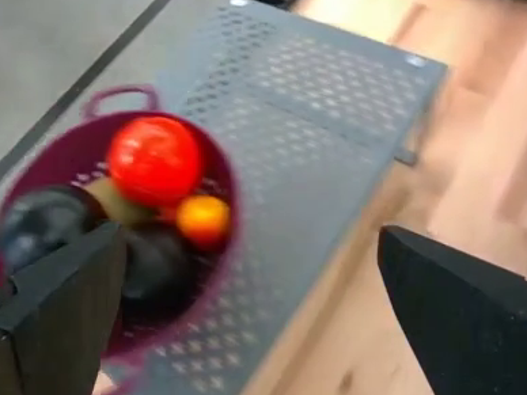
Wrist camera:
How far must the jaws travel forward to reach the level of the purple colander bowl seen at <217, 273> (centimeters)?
9.5
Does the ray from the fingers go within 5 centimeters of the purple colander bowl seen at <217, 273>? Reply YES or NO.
NO
